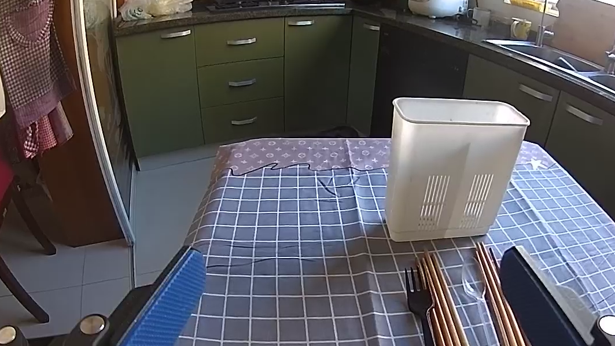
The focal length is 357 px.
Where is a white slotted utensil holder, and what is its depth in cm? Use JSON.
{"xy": [456, 169], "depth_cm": 36.2}
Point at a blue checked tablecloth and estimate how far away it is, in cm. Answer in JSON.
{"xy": [297, 293], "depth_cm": 33.4}
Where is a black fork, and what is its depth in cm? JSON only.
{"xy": [427, 340], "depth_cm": 29.1}
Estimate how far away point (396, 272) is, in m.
0.37
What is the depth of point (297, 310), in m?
0.32
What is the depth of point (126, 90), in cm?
149.8
